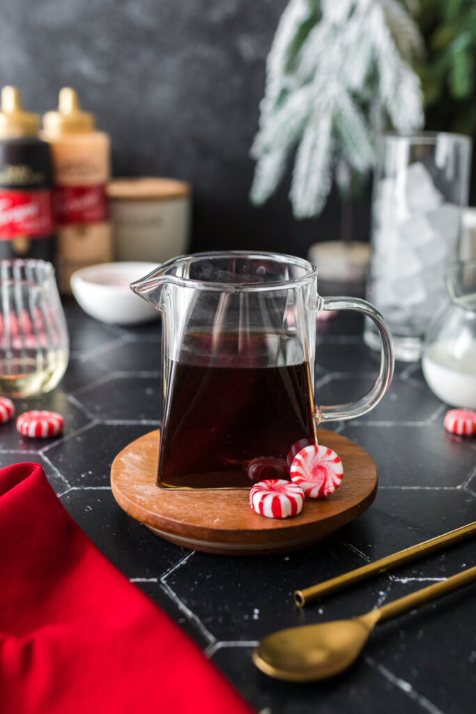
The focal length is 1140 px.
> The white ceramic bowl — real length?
7.1 cm
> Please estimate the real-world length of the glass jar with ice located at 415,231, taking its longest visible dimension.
15.4 cm
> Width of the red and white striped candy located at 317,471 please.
2.5 cm
